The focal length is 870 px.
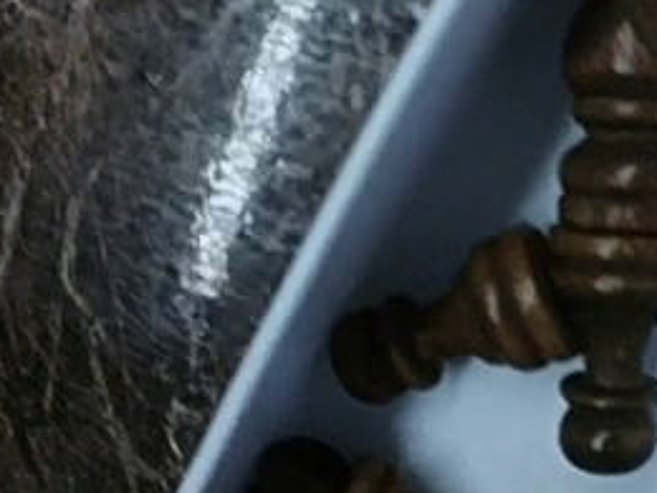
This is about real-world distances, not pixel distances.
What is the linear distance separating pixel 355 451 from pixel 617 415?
3.5 centimetres

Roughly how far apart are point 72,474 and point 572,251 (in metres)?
0.082

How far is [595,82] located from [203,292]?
0.057m

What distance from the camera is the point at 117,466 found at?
0.123 m

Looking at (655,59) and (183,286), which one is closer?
(655,59)

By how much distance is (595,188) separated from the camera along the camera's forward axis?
0.085m

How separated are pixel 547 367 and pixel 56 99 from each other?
7.4 cm

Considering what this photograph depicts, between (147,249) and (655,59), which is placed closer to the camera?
(655,59)

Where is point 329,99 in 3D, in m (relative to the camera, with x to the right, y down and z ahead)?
(0.000, -0.018, 0.105)

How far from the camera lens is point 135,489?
12.3cm

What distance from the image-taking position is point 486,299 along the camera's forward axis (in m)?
0.092

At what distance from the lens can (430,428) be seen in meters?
0.106

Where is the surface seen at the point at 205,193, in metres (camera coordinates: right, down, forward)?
(-0.016, -0.007, 0.111)

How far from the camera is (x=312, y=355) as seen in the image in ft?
0.343

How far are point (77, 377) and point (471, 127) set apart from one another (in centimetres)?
6.7

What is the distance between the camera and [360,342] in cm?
10.2

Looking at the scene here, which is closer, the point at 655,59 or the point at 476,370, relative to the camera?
the point at 655,59

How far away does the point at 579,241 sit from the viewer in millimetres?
87

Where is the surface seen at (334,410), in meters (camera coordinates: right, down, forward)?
(0.001, 0.021, 0.109)

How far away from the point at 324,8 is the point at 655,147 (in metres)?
0.043

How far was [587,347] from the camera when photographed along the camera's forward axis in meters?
0.091
